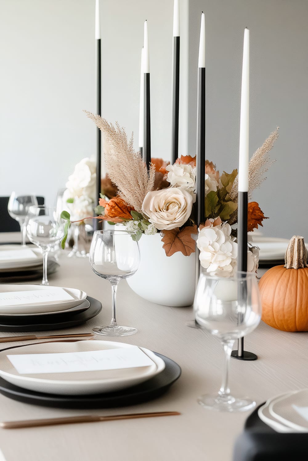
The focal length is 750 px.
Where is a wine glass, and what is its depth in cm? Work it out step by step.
Location: (227, 324)
Edges: (225, 410), (228, 273)
Size in the image = √((228 − 225)² + (410 − 273)²) = 137 px
Physical size ≈ 18.5 cm
Depth = focal length × physical size ÷ size in the image = 750 × 18.5 ÷ 137 = 101.3 cm
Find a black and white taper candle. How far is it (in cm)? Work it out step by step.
Location: (243, 185)
Edges: (240, 357), (245, 30)
Size in the image = √((245 − 240)² + (357 − 30)²) = 327 px
Physical size ≈ 52.1 cm
Depth = focal length × physical size ÷ size in the image = 750 × 52.1 ÷ 327 = 119.5 cm
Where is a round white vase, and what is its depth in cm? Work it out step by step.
Location: (163, 274)
Edges: (138, 242), (188, 305)
Size in the image = √((188 − 138)² + (305 − 242)²) = 80 px
Physical size ≈ 15.8 cm
Depth = focal length × physical size ÷ size in the image = 750 × 15.8 ÷ 80 = 148.1 cm
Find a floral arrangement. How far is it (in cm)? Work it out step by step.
Location: (177, 199)
Edges: (107, 169), (252, 230)
Size in the image = √((252 − 107)² + (230 − 169)²) = 157 px
Physical size ≈ 29.6 cm
Depth = focal length × physical size ÷ size in the image = 750 × 29.6 ÷ 157 = 141.4 cm
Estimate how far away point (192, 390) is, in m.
1.07
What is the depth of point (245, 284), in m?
1.01
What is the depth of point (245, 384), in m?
1.10
